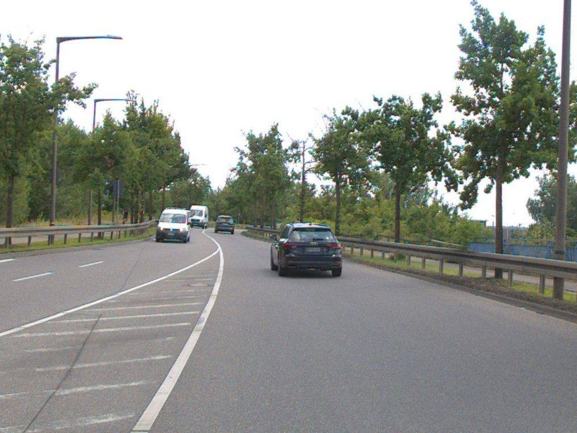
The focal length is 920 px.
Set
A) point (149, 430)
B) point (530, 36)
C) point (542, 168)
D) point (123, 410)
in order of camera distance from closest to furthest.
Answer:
point (149, 430), point (123, 410), point (542, 168), point (530, 36)

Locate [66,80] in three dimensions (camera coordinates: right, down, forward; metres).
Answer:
(-8.02, -4.67, 33.43)

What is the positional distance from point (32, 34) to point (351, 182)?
19153 millimetres

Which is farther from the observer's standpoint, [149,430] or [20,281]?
[20,281]

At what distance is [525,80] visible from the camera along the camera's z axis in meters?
21.8

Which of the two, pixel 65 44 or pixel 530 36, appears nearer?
pixel 530 36

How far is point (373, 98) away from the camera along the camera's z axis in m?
35.2

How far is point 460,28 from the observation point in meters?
23.0

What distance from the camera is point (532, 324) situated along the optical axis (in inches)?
569

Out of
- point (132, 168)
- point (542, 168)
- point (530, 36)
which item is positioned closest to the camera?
point (542, 168)

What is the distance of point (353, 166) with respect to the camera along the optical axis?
46400mm

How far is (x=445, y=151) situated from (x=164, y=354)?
2620 centimetres

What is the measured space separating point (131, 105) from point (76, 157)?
25.4m

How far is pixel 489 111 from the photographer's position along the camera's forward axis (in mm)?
23449

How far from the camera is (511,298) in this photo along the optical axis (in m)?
18.3

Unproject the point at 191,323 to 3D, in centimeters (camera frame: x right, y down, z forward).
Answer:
(-149, 155, 1412)

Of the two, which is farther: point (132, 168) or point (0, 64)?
point (132, 168)

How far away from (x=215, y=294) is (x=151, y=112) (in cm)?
5165

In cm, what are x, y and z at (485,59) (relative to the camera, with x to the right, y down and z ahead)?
(494, -375, 2302)

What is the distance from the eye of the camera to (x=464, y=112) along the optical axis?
2407cm

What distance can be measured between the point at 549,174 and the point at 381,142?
13079mm

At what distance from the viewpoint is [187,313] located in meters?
15.5

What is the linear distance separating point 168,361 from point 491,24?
1527 cm
